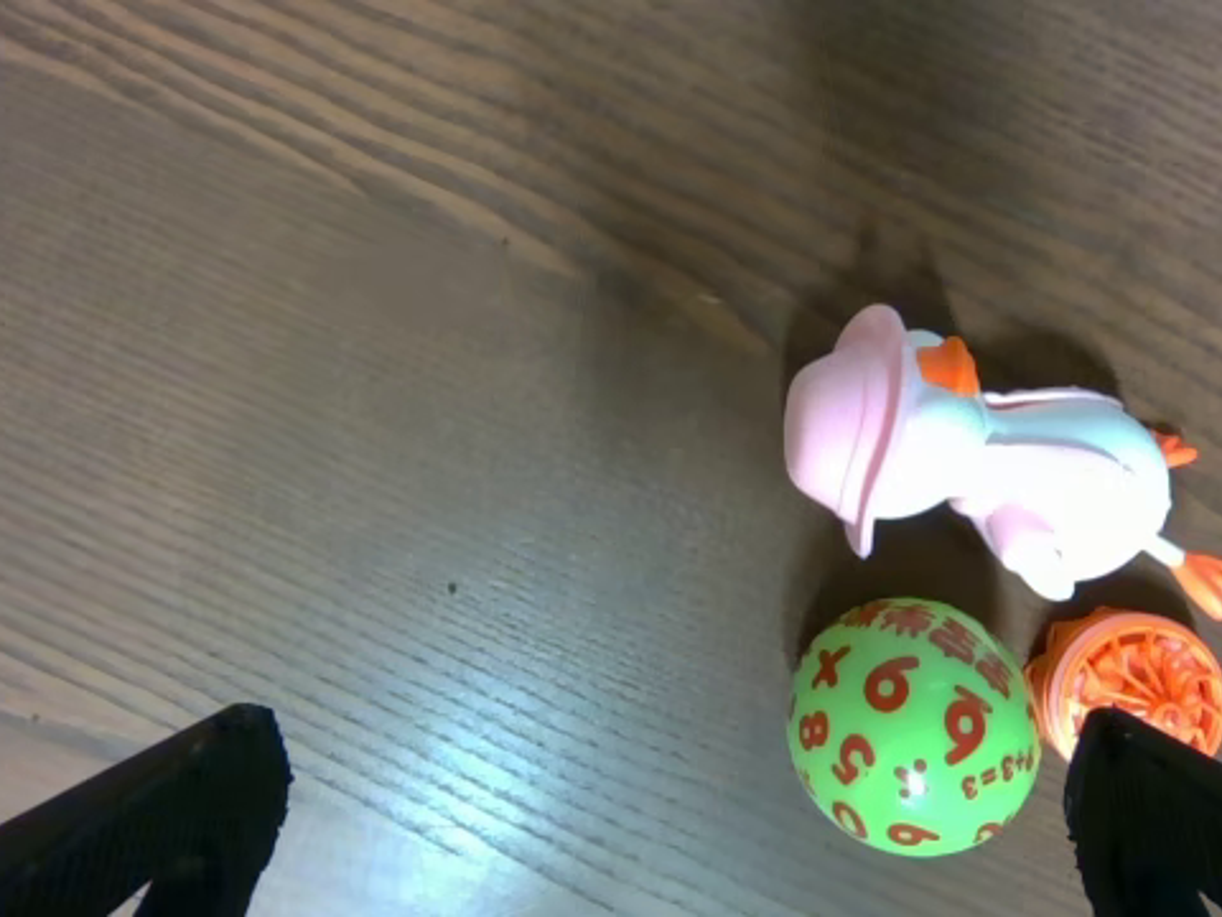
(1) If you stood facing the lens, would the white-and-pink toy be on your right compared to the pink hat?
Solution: no
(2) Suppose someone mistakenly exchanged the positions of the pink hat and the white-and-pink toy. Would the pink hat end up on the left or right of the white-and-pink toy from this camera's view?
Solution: right
